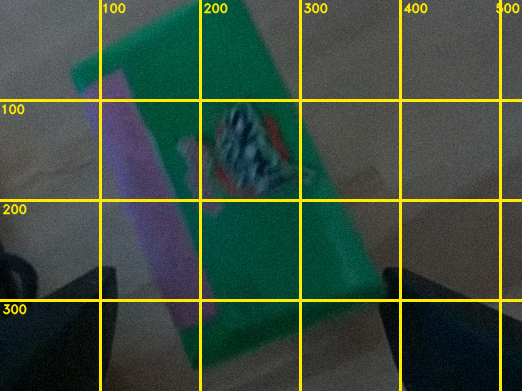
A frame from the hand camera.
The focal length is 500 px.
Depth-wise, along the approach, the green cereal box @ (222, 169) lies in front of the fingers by 0.9cm.
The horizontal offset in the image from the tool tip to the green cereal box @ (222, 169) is 0.7cm left.
